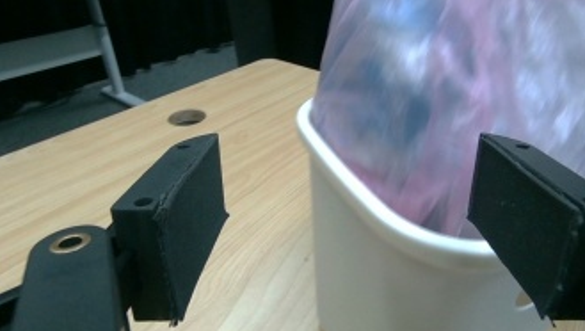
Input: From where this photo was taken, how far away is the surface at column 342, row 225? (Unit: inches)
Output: About 7.0 inches from the camera.
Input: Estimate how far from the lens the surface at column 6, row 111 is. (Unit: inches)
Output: About 78.3 inches.
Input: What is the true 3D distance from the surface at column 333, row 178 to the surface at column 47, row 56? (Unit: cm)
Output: About 212.8 centimetres.
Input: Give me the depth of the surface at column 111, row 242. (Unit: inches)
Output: Roughly 2.8 inches from the viewpoint.
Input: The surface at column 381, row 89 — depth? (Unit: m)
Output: Maybe 0.158 metres.
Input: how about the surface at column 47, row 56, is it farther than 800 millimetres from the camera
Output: Yes
